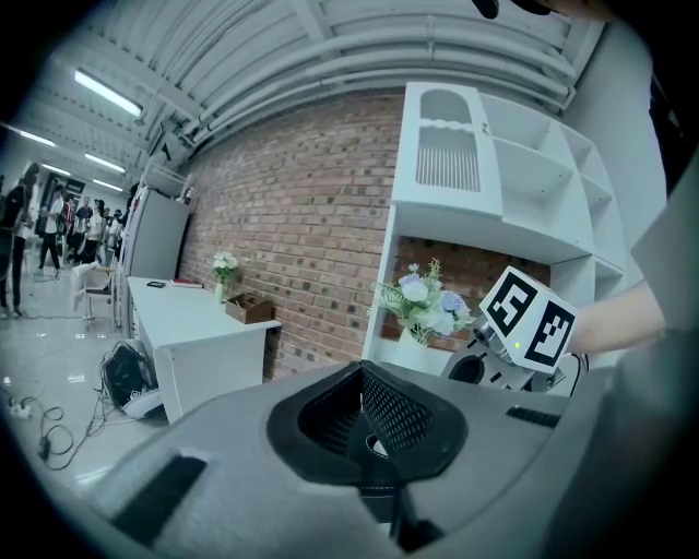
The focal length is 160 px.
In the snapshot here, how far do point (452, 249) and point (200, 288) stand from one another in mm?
1685

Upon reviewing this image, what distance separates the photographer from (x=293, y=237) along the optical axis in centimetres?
84.7

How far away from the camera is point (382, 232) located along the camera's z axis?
0.721 m

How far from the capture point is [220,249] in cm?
104.4

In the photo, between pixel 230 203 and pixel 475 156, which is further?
pixel 230 203

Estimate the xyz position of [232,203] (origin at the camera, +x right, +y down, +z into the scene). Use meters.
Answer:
(-0.950, -0.595, 1.054)

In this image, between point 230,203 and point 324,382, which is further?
point 230,203

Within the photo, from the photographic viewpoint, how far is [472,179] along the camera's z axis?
344 millimetres

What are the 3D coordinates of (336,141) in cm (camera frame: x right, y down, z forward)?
(-10.2, -84.6, 83.3)

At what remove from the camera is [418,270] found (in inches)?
25.96

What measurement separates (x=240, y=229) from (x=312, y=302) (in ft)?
2.512

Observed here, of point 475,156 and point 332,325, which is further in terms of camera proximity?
point 332,325

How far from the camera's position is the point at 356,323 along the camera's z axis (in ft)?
2.365

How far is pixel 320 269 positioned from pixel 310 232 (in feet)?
0.681

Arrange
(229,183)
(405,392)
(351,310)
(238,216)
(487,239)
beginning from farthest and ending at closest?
(229,183) → (238,216) → (351,310) → (487,239) → (405,392)

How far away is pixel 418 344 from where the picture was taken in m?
0.299

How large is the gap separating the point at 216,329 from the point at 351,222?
0.747m

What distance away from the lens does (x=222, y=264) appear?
2.491ft

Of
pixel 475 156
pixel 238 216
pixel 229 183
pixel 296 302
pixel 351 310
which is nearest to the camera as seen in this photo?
pixel 475 156

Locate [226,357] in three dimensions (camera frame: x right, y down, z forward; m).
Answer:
(-0.507, 0.313, 0.528)

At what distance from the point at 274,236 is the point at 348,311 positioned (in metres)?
0.608

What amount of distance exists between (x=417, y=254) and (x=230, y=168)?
1735 mm

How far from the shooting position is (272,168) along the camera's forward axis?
0.958 m
